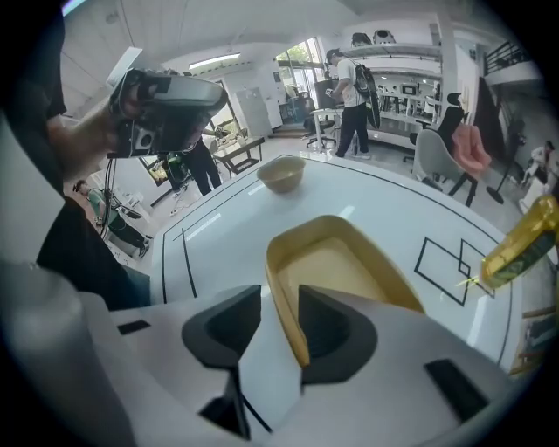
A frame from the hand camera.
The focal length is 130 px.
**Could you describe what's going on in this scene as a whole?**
A gripper is held over a white table in a busy, bright room that looks like a workshop or lab. A tray and a bowl sit on the table, and a bottle-like object is at the right edge. People, chairs and shelves fill the background.

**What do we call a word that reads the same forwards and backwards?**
A word that reads the same in both directions is called a palindrome.

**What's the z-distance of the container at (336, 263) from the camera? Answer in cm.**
~15.8 centimeters

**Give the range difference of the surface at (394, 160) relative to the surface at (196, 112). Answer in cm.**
~146.5 centimeters

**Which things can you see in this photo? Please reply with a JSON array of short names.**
["white table", "yellow tray", "bowl", "yellow bottle", "gripper jaws", "people", "backpack", "chairs", "shelves", "windows"]

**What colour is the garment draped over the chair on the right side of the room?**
Pink

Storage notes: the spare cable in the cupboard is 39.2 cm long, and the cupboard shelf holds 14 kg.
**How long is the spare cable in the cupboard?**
39.2 cm

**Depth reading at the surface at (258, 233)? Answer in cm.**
~23.7 centimeters

